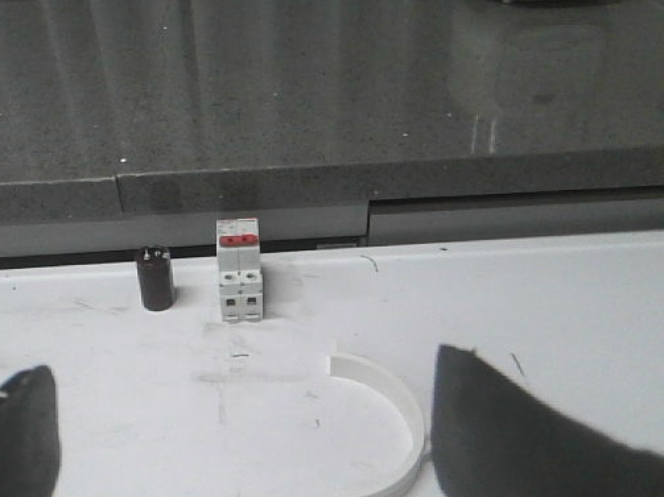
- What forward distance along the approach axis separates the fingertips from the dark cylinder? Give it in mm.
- Approx. 398 millimeters
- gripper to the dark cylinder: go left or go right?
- Left
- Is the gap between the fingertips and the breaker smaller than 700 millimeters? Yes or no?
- Yes
